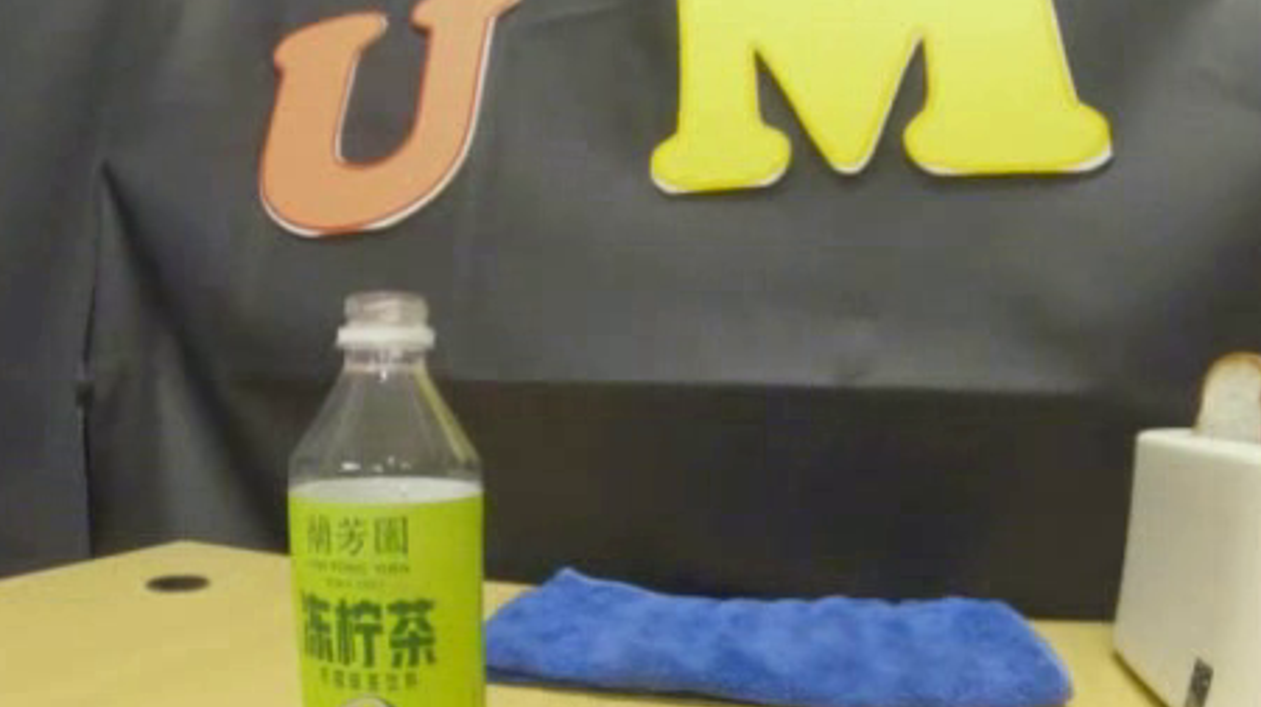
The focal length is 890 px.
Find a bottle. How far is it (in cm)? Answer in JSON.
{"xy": [381, 465], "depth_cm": 23.8}
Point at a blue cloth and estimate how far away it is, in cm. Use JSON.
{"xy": [594, 632], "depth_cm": 51.9}
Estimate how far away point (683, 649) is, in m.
0.488
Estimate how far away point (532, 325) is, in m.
0.707
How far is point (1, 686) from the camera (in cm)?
41.5
